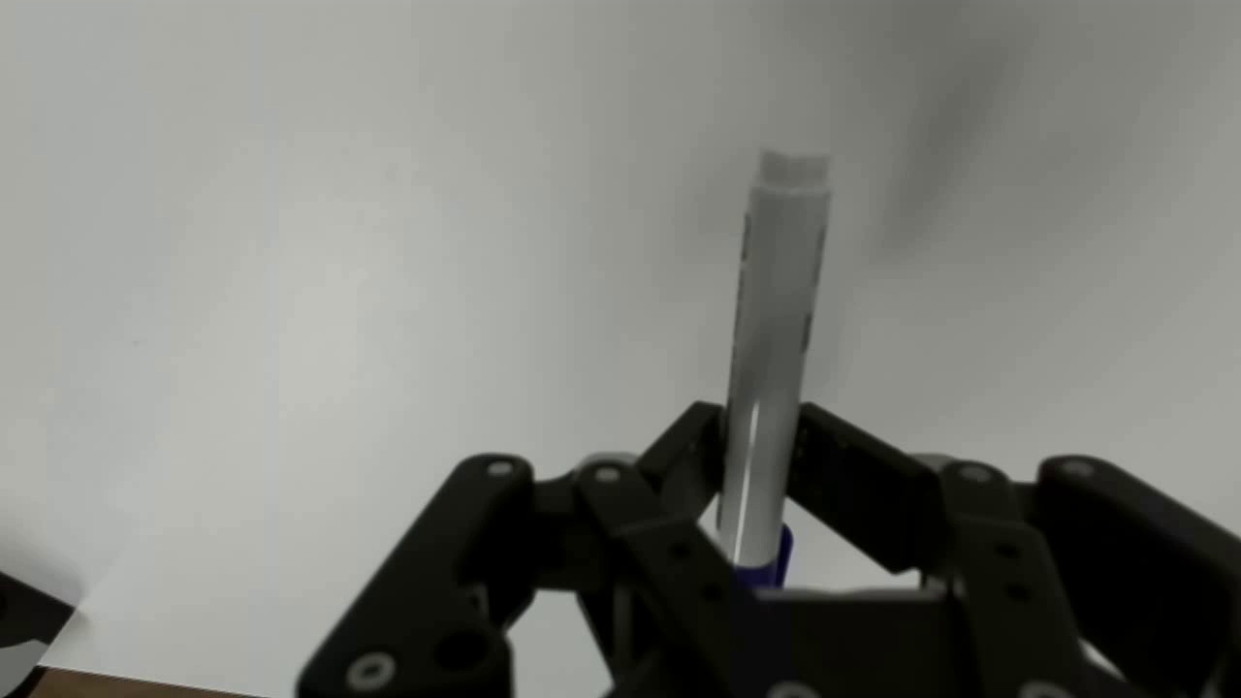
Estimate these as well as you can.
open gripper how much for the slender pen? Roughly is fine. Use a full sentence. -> The slender pen is roughly 15 millimeters across.
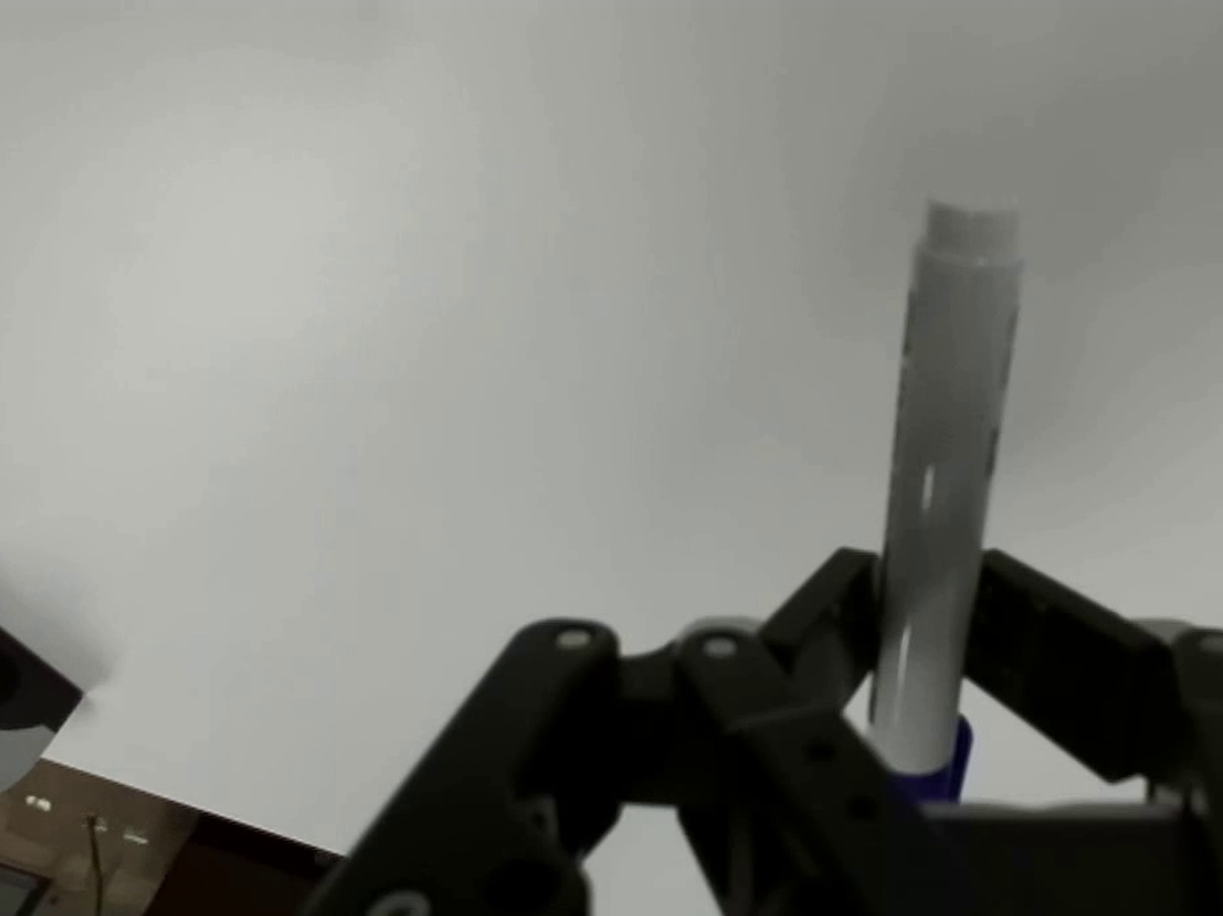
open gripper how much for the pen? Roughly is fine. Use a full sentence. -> The pen is roughly 16 millimeters across.
